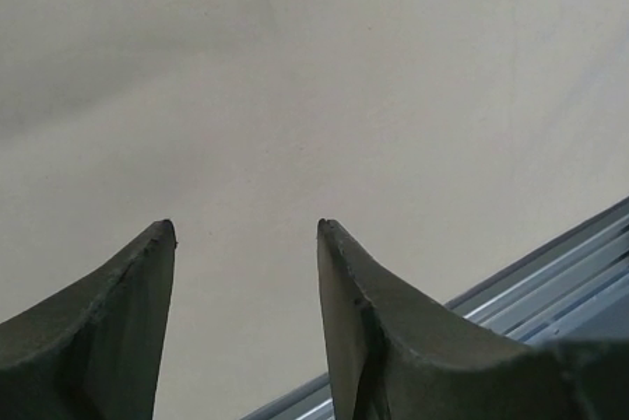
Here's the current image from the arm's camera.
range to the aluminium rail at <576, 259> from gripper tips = 35 centimeters
